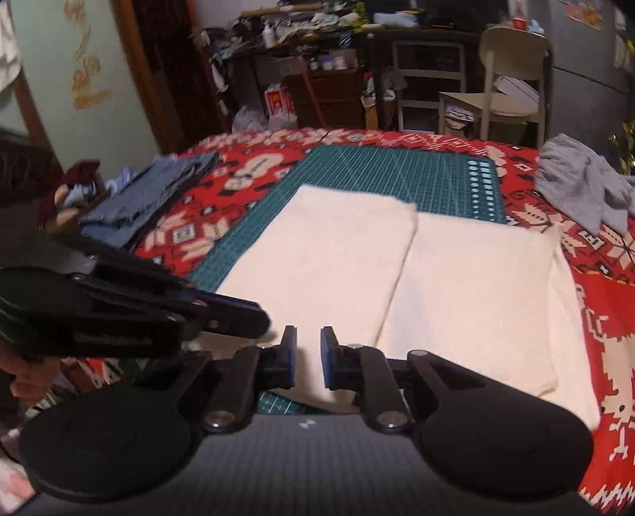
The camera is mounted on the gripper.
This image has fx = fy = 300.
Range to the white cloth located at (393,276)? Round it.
Its depth is about 21 cm.
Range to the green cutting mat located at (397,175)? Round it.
Its depth is about 37 cm.
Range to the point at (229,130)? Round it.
Its depth is about 201 cm.
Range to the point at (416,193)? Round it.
Its depth is about 33 cm.
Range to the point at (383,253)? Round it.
Its depth is about 23 cm.
